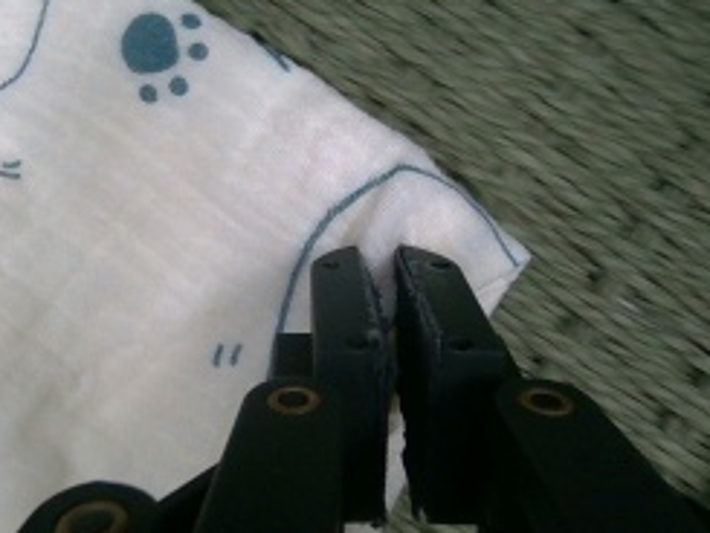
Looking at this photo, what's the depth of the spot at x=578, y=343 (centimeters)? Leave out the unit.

13.0

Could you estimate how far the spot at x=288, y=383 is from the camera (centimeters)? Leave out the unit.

7.4

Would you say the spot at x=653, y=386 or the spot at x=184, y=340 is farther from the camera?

spot at x=653, y=386

